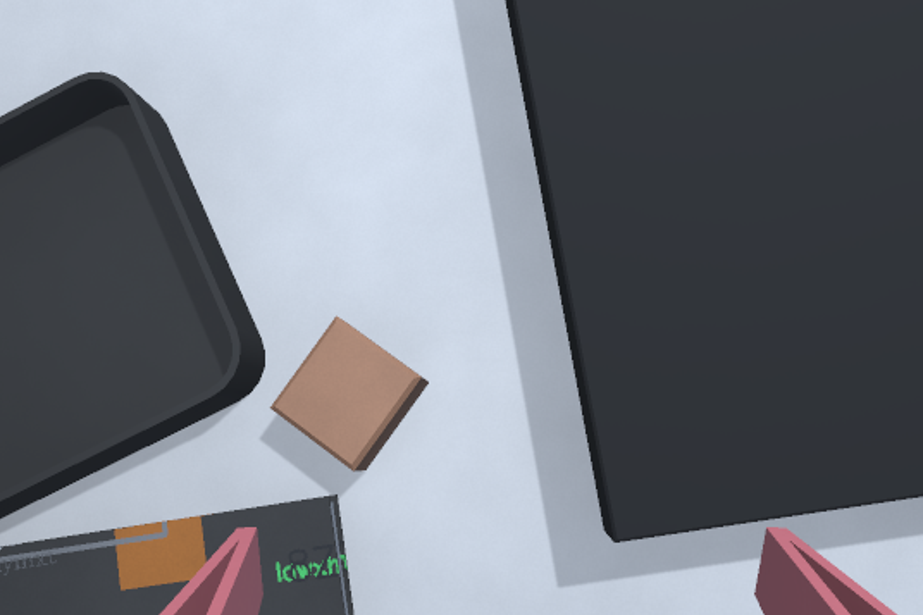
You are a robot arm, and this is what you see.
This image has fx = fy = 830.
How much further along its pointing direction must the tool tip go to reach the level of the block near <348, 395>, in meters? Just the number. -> 0.122
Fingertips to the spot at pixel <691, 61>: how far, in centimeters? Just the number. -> 16.1
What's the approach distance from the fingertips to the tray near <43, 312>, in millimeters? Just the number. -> 161
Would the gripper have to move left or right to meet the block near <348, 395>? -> left
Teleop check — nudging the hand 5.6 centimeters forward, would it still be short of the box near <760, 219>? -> Yes
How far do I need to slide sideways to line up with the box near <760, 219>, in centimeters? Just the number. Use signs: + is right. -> +7.3
